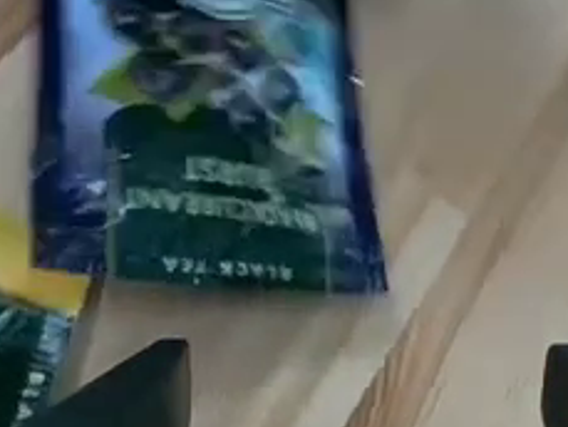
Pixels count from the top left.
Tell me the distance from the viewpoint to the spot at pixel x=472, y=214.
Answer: 170 millimeters
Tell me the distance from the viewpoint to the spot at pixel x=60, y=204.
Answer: 131 millimeters
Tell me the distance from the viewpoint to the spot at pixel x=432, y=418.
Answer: 156 millimeters
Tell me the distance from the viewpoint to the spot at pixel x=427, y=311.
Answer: 160 millimeters
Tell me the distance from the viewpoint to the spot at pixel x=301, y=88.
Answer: 154 millimeters
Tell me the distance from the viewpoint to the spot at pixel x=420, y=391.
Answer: 156 millimeters
